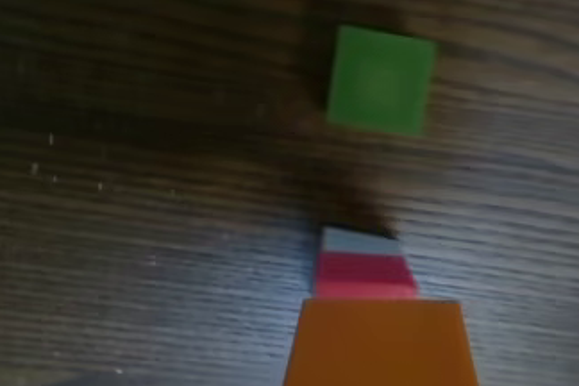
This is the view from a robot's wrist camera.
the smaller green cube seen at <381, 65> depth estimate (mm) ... 155
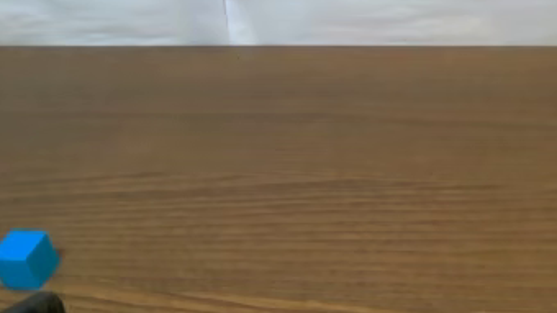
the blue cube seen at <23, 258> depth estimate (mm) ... 331
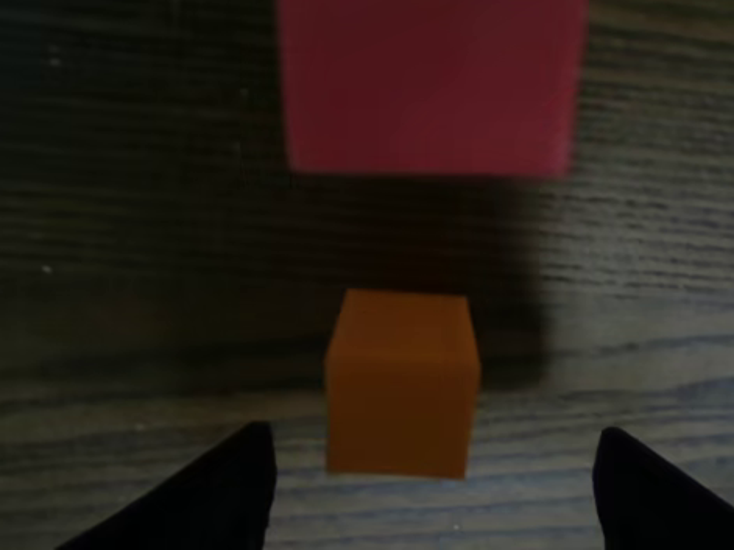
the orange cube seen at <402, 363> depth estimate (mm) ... 83
